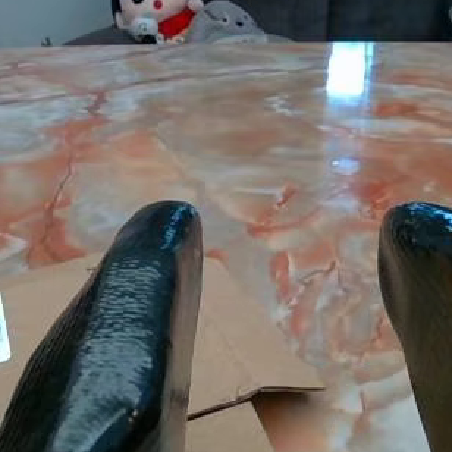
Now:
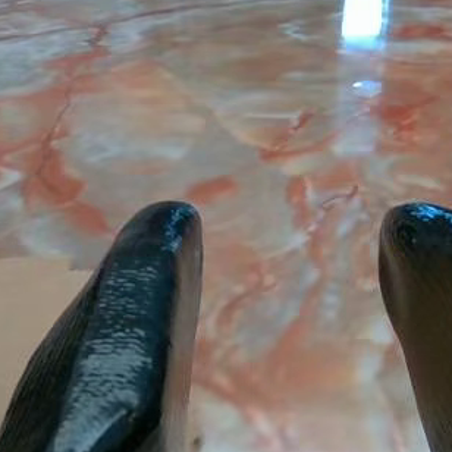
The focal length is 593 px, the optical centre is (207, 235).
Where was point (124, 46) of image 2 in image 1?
[121, 114]
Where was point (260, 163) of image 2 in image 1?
[247, 238]
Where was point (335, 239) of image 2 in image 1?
[313, 314]
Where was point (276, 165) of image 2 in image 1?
[262, 240]
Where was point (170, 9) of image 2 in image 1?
[164, 78]
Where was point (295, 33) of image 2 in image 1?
[281, 107]
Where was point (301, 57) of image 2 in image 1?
[286, 132]
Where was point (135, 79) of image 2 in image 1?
[132, 150]
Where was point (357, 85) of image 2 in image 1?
[336, 163]
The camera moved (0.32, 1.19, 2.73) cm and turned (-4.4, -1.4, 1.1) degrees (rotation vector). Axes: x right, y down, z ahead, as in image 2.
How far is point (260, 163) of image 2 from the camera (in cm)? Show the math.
In image 1: (247, 238)
Lens distortion: small
With the camera's turn undone = (247, 238) rotated by (4.4, 1.4, -1.1) degrees = (261, 191)
Shift in y = 191 - 163 = 28 px
Pixels from centre = 191 - 235 = -44 px
Depth = (focal length * move down - pixels from centre * move ahead) / shift = (593 * 1.19 - (-44) * 2.73) / 28 = (705.67 - (-120.12)) / 28 = 825.79 / 28 = 29.5 cm
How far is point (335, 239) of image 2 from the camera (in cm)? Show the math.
In image 1: (313, 314)
Lens distortion: small
With the camera's turn undone = (313, 314) rotated by (4.4, 1.4, -1.1) degrees = (328, 266)
Shift in y = 266 - 239 = 27 px
Pixels from centre = 266 - 235 = 31 px
Depth = (focal length * move down - pixels from centre * move ahead) / shift = (593 * 1.19 - 31 * 2.73) / 27 = (705.67 - 84.63) / 27 = 621.04 / 27 = 23.0 cm
